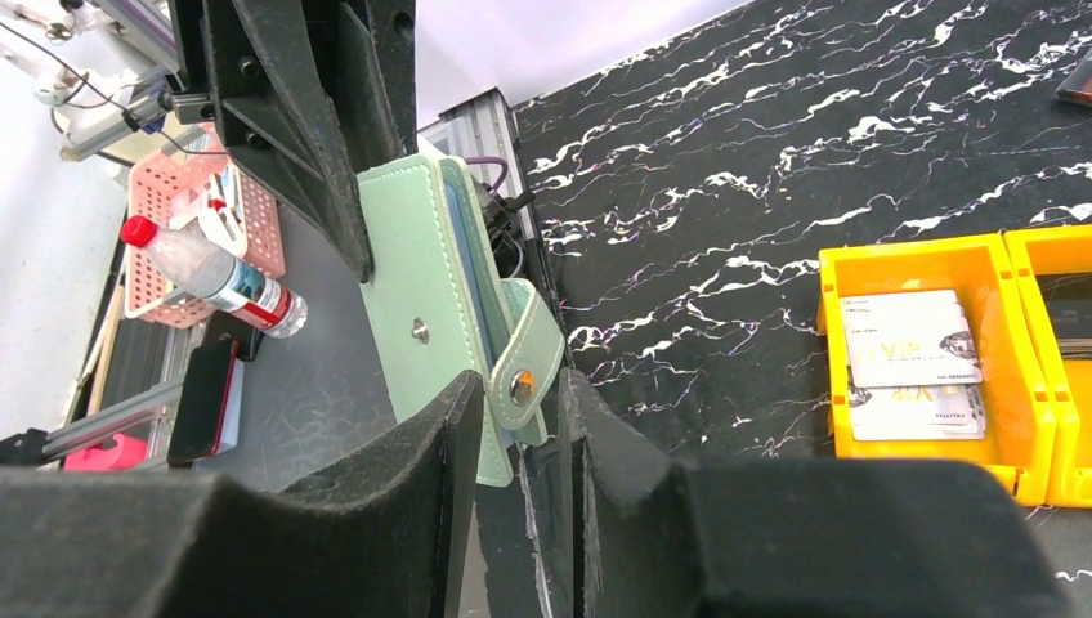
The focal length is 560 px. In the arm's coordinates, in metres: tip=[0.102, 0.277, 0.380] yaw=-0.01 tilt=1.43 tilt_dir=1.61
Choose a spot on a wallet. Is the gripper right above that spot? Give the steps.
Wallet: at (456, 318)
Where the gripper would land: (703, 559)
Offset right in the image ≈ -0.018 m
Offset up in the image ≈ 0.022 m
Image right, in the arm's axes = (cos(yaw), sin(yaw)) = (cos(-0.01), sin(-0.01)) = (1.000, -0.010)
Image up, in the arm's axes = (-sin(yaw), cos(yaw)) = (0.010, 1.000)
Move = offset right × image right + offset up × image up = -0.018 × (1.000, -0.010) + 0.022 × (0.010, 1.000) = (-0.018, 0.022) m
Target = tip + move = (0.102, 0.277) + (-0.018, 0.022) = (0.084, 0.299) m
Distance to move = √((-0.018)² + 0.022²) = 0.028 m
Lined up (within 0.02 m)? 0.028 ≥ 0.02, so no
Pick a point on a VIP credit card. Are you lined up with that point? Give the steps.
VIP credit card: at (916, 353)
Where the gripper would land: (703, 559)
Offset right in the image ≈ 0.189 m
Offset up in the image ≈ 0.133 m
Image right, in the arm's axes = (cos(yaw), sin(yaw)) = (cos(-0.01), sin(-0.01)) = (1.000, -0.010)
Image up, in the arm's axes = (-sin(yaw), cos(yaw)) = (0.010, 1.000)
Move = offset right × image right + offset up × image up = 0.189 × (1.000, -0.010) + 0.133 × (0.010, 1.000) = (0.190, 0.131) m
Target = tip + move = (0.102, 0.277) + (0.190, 0.131) = (0.292, 0.408) m
Distance to move = √(0.190² + 0.131²) = 0.231 m
Lined up (within 0.02 m)? 0.231 ≥ 0.02, so no
